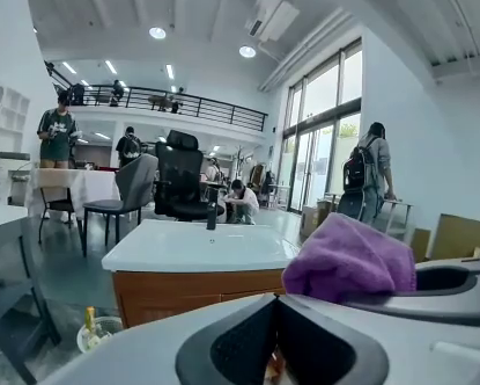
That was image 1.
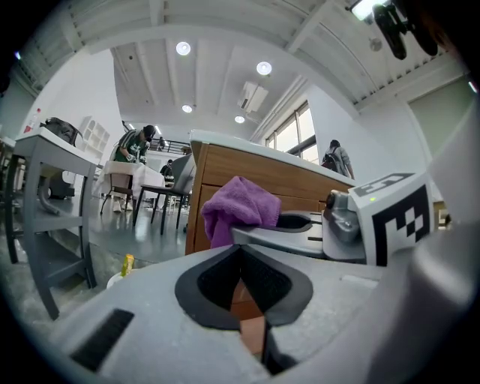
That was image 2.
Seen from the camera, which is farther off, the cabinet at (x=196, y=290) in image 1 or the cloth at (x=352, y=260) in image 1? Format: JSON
{"answer": "cabinet"}
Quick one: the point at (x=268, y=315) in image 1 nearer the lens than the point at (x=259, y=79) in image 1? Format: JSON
{"answer": true}
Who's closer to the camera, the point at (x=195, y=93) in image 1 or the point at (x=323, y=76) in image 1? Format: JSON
{"answer": "point at (x=323, y=76) in image 1"}
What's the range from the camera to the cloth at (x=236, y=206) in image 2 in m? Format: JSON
{"answer_m": 0.12}
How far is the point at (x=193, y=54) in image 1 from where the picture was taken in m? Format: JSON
{"answer_m": 5.17}
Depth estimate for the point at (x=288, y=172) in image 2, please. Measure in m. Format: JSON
{"answer_m": 0.23}
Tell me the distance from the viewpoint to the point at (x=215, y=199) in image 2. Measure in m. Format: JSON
{"answer_m": 0.12}
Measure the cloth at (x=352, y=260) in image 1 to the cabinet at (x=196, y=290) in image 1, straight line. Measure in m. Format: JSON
{"answer_m": 0.47}
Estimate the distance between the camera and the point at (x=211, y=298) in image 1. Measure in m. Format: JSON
{"answer_m": 0.46}
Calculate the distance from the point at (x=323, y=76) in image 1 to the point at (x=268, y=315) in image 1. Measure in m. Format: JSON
{"answer_m": 5.76}
